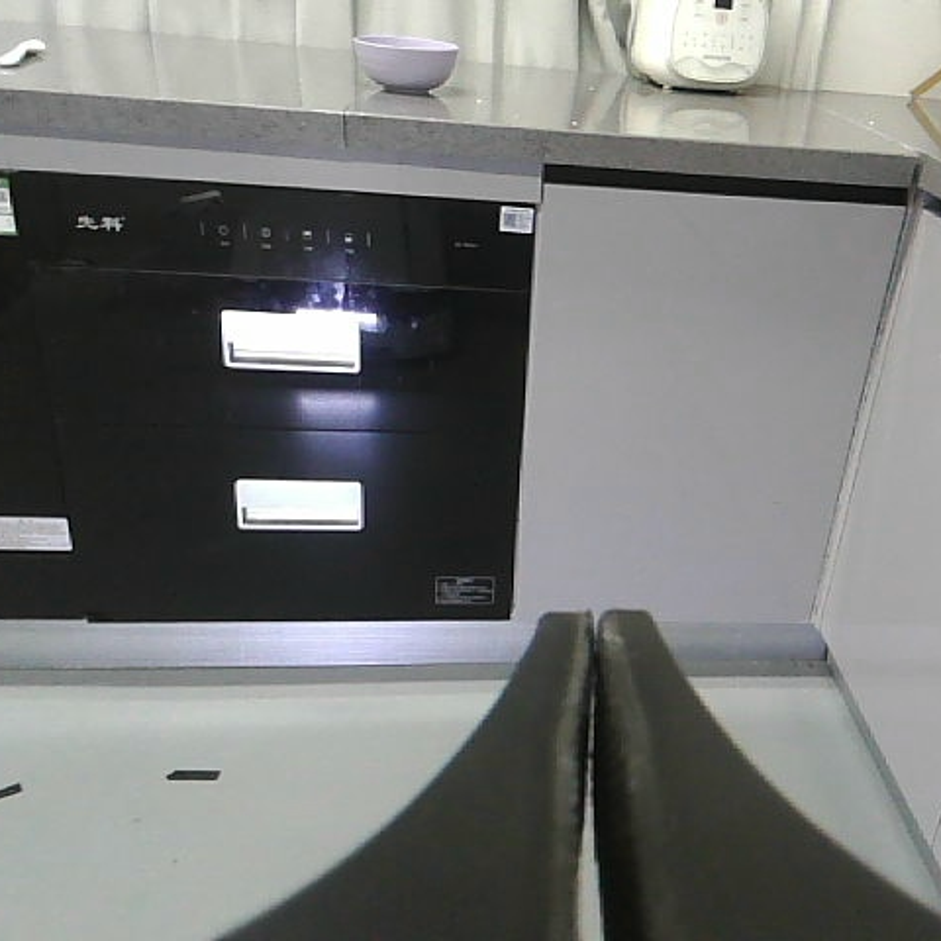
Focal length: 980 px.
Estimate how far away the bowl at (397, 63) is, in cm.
123.0
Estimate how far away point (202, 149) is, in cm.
111.1
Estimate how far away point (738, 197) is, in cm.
120.3
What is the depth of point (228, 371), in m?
1.243
